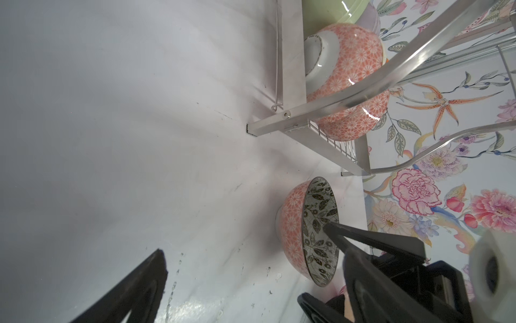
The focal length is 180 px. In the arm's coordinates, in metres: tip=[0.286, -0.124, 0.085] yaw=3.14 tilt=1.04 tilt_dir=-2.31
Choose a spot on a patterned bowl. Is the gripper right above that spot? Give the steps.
Patterned bowl: pixel (344, 49)
Spot straight below the gripper: (178, 241)
Gap right in the picture: about 0.106 m
Gap up in the picture: about 0.172 m
Picture right, in the arm's axes = (cos(yaw), sin(yaw)) = (cos(3.14), sin(3.14)) = (-1.000, 0.002)
Picture up, in the arm's axes = (-sin(yaw), cos(yaw)) = (-0.002, -1.000)
Move = gap right * picture right + gap up * picture up = 0.106 * (-1.000, 0.002) + 0.172 * (-0.002, -1.000) = (-0.106, -0.172) m
Target = tip + move = (0.286, -0.124) + (-0.106, -0.172) = (0.180, -0.296) m
Distance to move = sqrt((-0.106)^2 + (-0.172)^2) = 0.202 m
Lined up (within 0.02 m)? 0.202 >= 0.02, so no
